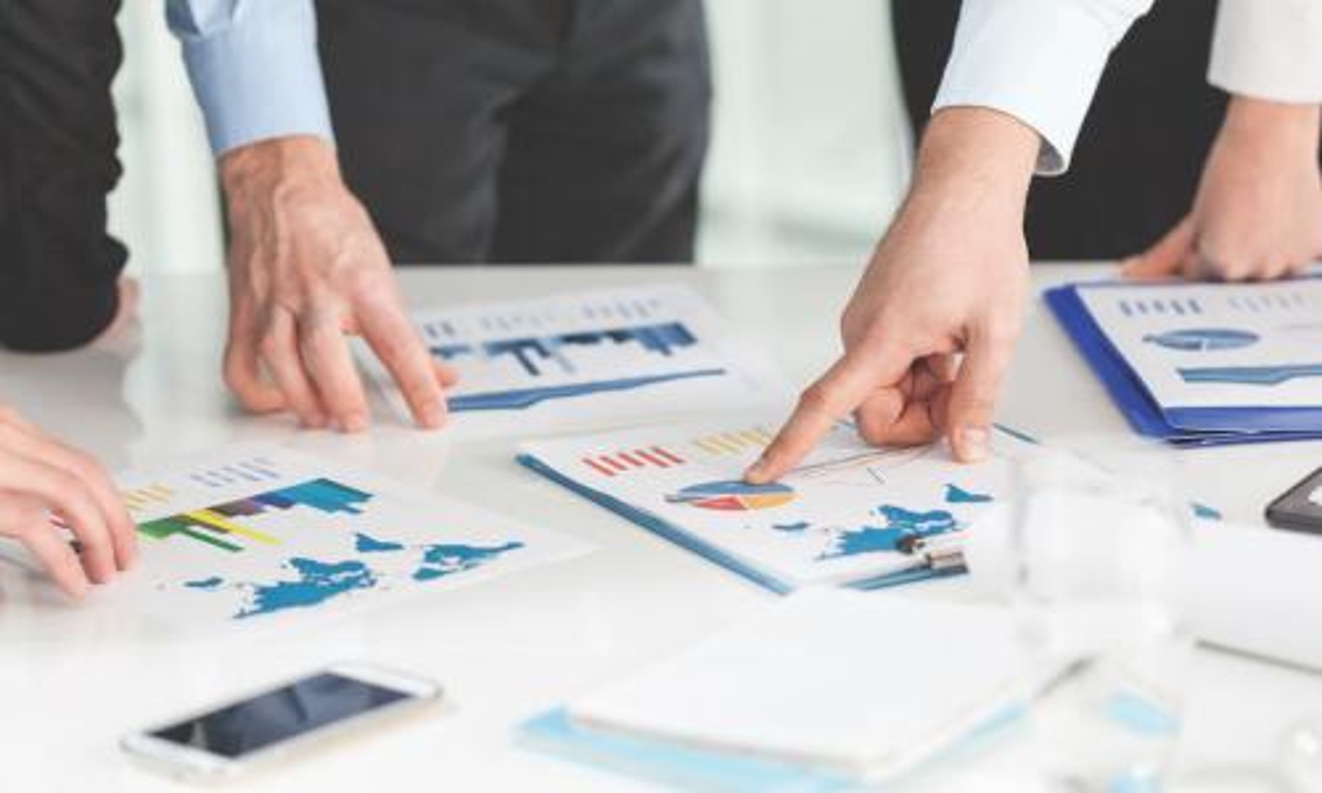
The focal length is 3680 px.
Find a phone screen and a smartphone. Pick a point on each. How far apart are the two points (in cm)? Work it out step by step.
Phone screen: pixel (281, 715), depth ≈ 152.4 cm
Smartphone: pixel (278, 720), depth ≈ 151.9 cm
Gap across the image ≈ 0.2 cm
Depth gap = 152.4 − 151.9 = 0.5 cm
Distance = √(gap across the image² + depth gap²) = √(0.2² + 0.5²) = 0.5 cm
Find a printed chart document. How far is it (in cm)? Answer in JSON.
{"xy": [781, 516], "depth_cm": 174.9}
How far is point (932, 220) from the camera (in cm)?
183.0
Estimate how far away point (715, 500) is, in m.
1.781
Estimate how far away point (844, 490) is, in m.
1.789
